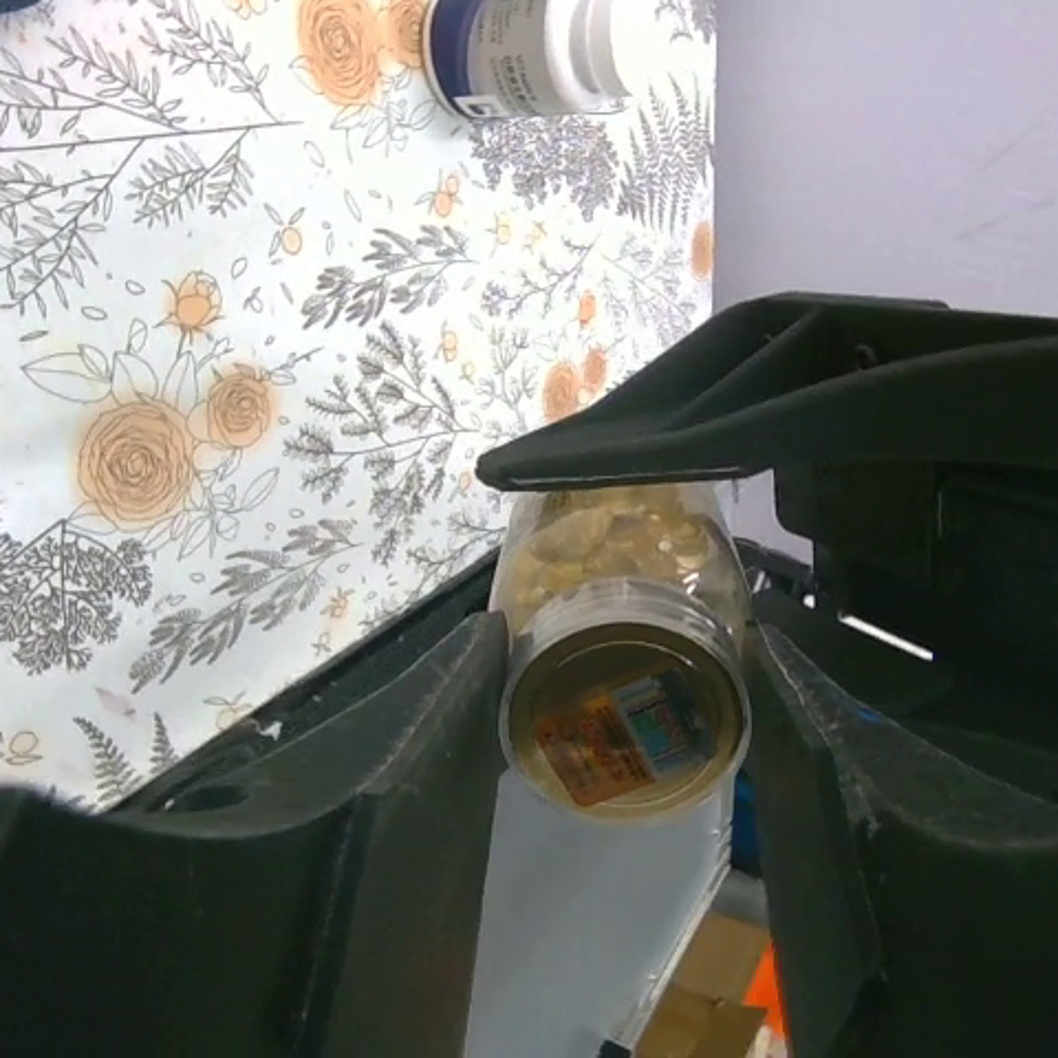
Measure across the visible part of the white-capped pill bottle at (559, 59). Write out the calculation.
True size: about 9.2 cm
Edge pixels: (426, 59), (649, 59)
Size in the image = 649 - 426 = 223 px
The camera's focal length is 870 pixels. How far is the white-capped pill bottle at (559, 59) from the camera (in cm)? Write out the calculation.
Distance from the camera = focal length * true size / size in the image = 870 * 9.2 / 223 = 35.9 cm
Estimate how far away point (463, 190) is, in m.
0.392
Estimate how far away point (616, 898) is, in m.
0.716
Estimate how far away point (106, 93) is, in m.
0.245
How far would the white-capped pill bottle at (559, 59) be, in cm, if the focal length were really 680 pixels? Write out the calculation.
Distance from the camera = focal length * true size / size in the image = 680 * 9.2 / 223 = 28.1 cm
